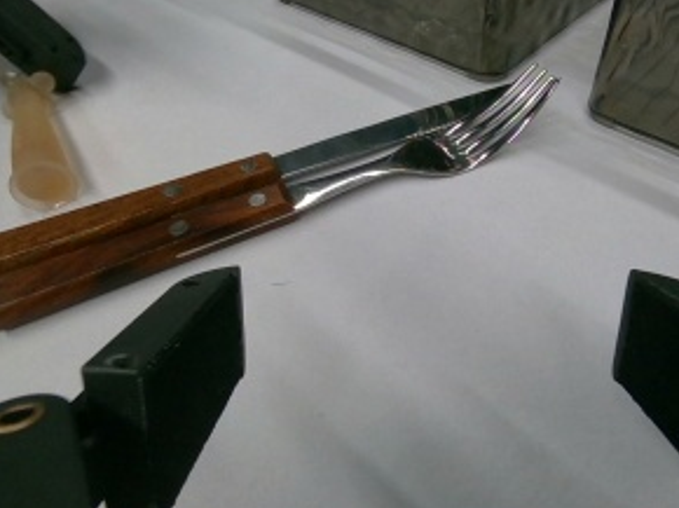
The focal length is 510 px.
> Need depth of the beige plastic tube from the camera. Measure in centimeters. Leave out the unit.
18.0
